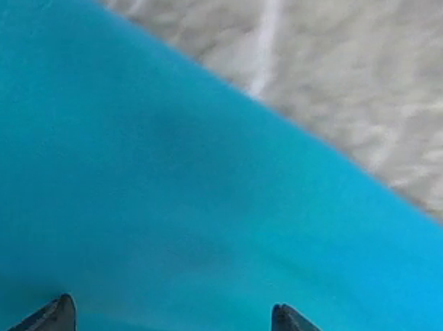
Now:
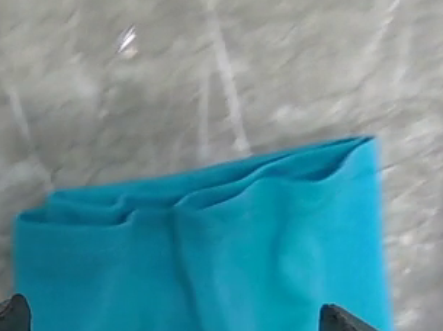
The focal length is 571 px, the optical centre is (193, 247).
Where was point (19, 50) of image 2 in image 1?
out of view
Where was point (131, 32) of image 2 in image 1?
out of view
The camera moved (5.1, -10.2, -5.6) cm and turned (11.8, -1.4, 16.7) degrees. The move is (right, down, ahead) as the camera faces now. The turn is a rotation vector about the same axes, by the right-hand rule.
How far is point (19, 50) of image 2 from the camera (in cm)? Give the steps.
Same point in image 1: out of view, so can't triangulate
Depth by eye ≈ 22.4 cm
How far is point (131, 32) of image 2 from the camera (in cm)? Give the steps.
Same point in image 1: out of view, so can't triangulate
Depth by eye ≈ 24.5 cm
